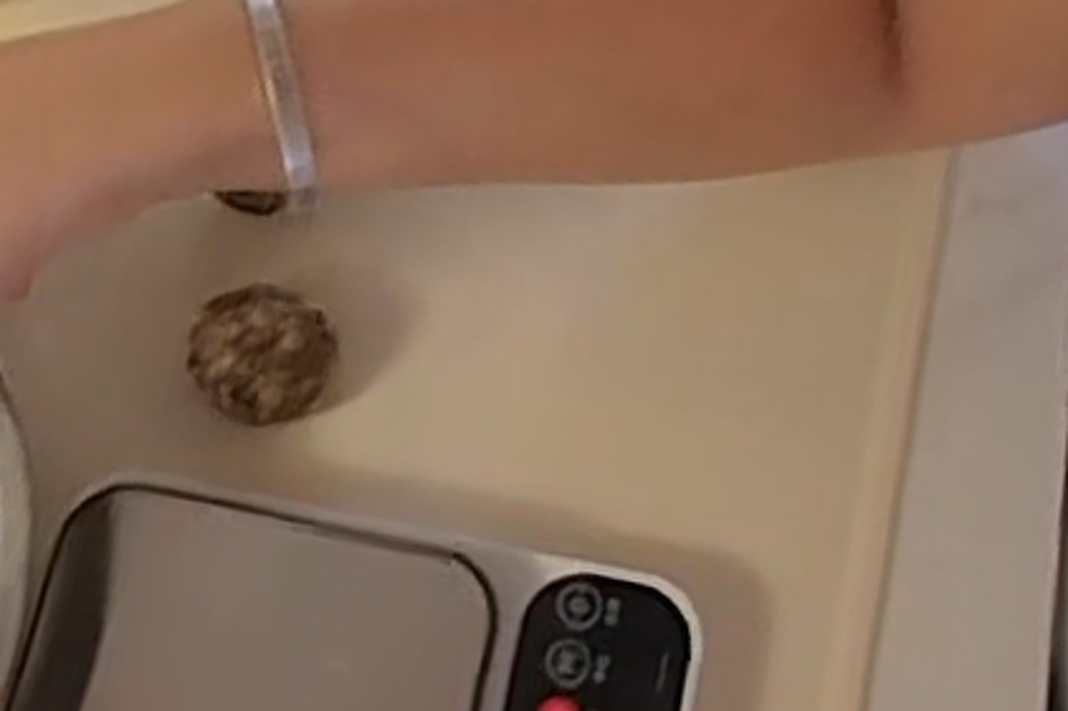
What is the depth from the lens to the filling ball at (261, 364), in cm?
43.6
